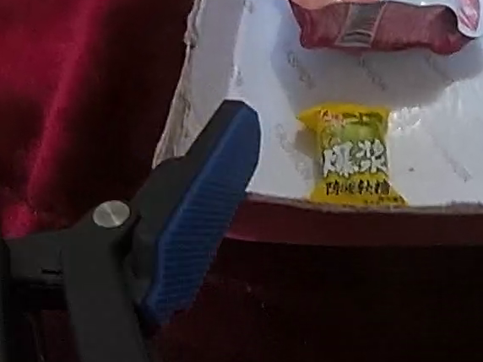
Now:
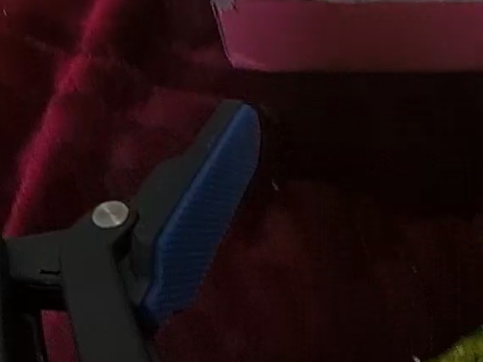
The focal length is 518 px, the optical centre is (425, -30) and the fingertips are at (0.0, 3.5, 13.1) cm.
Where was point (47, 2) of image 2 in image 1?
out of view
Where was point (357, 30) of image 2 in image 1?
[365, 227]
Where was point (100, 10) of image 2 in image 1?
[45, 153]
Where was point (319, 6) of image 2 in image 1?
[315, 215]
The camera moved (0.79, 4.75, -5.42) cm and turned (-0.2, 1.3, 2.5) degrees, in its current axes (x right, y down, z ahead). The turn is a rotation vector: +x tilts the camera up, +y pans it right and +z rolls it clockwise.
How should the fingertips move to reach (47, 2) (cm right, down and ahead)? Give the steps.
Match in image 1: out of view, so can't triangulate
Estimated depth ≈ 17.7 cm
Right of the camera ≈ -16.0 cm
Down from the camera ≈ 1.3 cm
Offset = (right, down, depth) - fingertips = (-16.0, 1.3, 17.7) - (0.0, 3.5, 13.1) = (-16.0, -2.2, 4.6) cm
Would the fingertips close on that exact spot? no
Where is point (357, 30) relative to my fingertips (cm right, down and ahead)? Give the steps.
Match in image 1: (365, 227)
Lens distortion: too large to triangulate
Estimated depth ≈ 17.6 cm
Right of the camera = (x - centre x) × depth / focal length = (357 - 425) × 17.6 / 518 = -2.3 cm
Down from the camera = (y - centre y) × depth / focal length = (30 - (-30)) × 17.6 / 518 = 2.0 cm
Offset = (right, down, depth) - fingertips = (-2.3, 2.0, 17.6) - (0.0, 3.5, 13.1) = (-2.3, -1.5, 4.5) cm
Would the fingertips close on that exact spot? no
